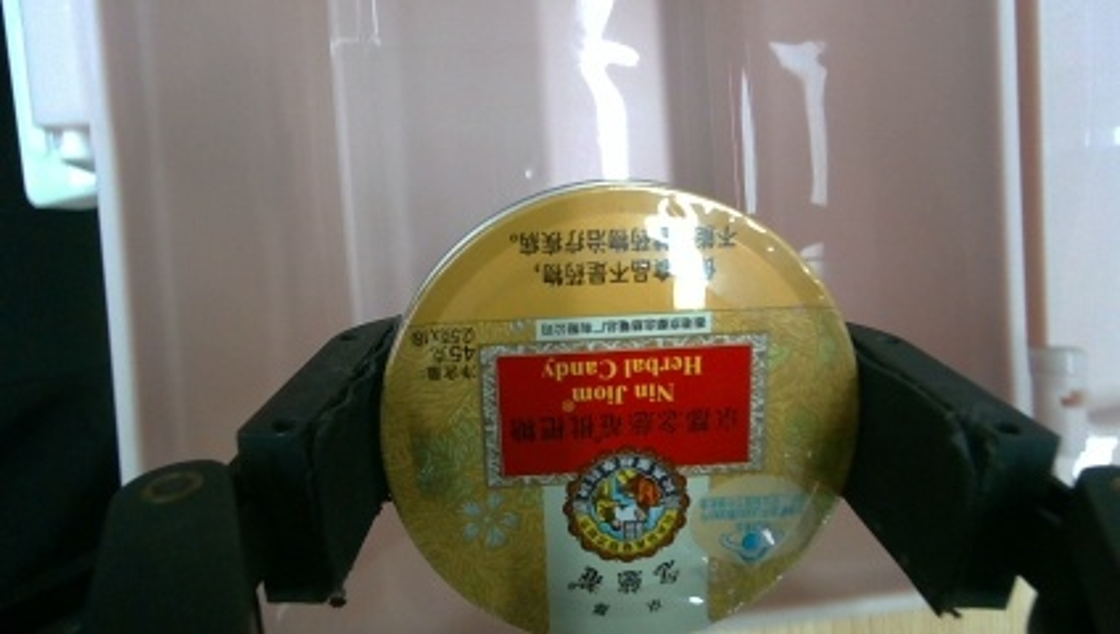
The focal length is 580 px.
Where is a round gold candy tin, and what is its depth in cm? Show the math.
Pixel: (619, 397)
Endpoints: (384, 406), (854, 406)
Size in pixels = 854 - 384 = 470 px
Physical size ≈ 6.1 cm
Distance = focal length × physical size / size in pixels = 580 × 6.1 / 470 = 7.5 cm
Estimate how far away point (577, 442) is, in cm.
7.2
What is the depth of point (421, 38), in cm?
21.3
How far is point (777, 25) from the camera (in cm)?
22.0
